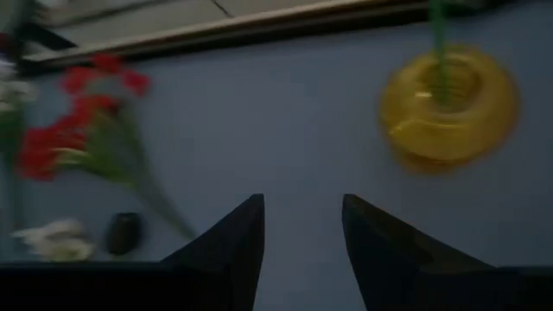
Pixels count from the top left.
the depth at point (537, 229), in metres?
About 0.187 m.
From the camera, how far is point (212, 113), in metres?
Roughly 0.322 m.
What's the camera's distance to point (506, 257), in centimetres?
Approximately 19.0 cm.
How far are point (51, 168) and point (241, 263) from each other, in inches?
Estimated: 17.2 in.
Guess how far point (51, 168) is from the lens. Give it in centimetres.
Approximately 38.1 cm.
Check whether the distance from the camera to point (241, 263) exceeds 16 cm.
no
